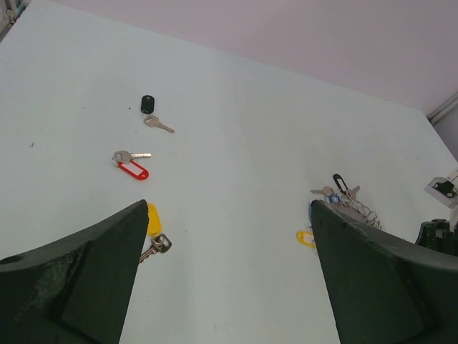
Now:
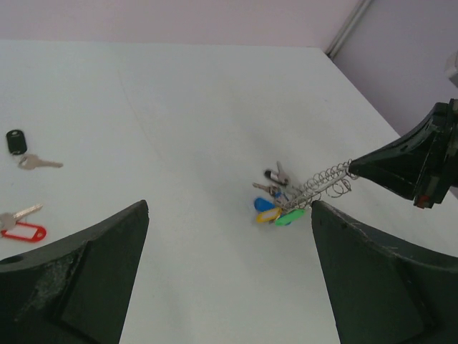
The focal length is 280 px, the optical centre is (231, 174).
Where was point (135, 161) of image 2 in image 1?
[229, 149]
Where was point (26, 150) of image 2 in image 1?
[152, 112]
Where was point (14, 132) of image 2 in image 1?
[148, 97]
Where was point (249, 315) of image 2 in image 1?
[293, 317]
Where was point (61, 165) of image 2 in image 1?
[173, 131]
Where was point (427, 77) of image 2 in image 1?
out of view
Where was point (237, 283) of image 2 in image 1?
[290, 283]
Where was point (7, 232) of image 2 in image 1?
[122, 164]
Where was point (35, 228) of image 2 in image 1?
[141, 170]
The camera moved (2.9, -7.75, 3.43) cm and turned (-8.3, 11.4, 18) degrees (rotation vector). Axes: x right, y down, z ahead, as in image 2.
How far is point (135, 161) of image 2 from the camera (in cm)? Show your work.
Same point in image 1: (229, 149)
Lens distortion: small
With the camera's turn undone = (229, 149) rotated by (8.3, -11.4, -18) degrees = (158, 118)
Parallax in y = 118 - 161 = -43 px
Pixels from centre = 118 - 174 = -56 px
Depth = (focal length * move down - pixels from centre * move ahead) / parallax = (280 * (-7.75) - (-56) * 3.43) / (-43) = (-2170 - (-192.08)) / (-43) = -1977.92 / (-43) = 46.0 cm
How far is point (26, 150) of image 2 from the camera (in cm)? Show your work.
Same point in image 1: (152, 112)
Lens distortion: small
With the camera's turn undone = (152, 112) rotated by (8.3, -11.4, -18) degrees = (59, 102)
Parallax in y = 102 - 150 = -48 px
Pixels from centre = 102 - 174 = -72 px
Depth = (focal length * move down - pixels from centre * move ahead) / parallax = (280 * (-7.75) - (-72) * 3.43) / (-48) = (-2170 - (-246.96)) / (-48) = -1923.04 / (-48) = 40.1 cm
